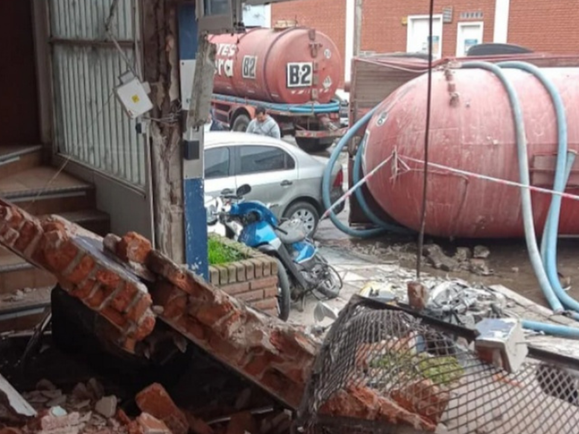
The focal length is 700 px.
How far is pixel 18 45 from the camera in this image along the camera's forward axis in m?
7.16

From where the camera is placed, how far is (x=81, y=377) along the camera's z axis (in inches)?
167

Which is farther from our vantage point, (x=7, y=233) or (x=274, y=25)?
(x=274, y=25)

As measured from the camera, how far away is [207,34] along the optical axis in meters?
4.80

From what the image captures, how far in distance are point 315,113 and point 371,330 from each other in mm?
12944

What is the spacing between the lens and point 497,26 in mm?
19505

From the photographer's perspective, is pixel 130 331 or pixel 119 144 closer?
pixel 130 331

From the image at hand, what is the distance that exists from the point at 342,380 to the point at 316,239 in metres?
7.86

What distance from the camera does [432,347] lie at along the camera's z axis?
8.29 feet

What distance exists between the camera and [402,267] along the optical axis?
353 inches

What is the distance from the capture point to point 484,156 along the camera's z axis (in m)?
8.98

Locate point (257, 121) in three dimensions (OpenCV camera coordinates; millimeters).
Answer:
(-560, -1656, 12089)

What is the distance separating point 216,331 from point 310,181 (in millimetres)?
6220

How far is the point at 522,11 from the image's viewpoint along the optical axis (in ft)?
62.2

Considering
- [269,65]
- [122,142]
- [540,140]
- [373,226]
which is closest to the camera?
[122,142]

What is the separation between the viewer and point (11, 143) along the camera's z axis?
733 cm

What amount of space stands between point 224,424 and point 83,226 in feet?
8.80

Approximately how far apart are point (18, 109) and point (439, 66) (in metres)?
6.20

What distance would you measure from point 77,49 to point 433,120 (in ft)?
15.7

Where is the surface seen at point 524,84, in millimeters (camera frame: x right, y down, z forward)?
(3111, -1764, 9412)

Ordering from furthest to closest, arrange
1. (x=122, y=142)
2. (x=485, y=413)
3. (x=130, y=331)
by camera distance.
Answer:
(x=122, y=142)
(x=130, y=331)
(x=485, y=413)

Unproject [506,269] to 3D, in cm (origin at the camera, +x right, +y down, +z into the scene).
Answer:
(277, 68, 908)

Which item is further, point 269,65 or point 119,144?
point 269,65
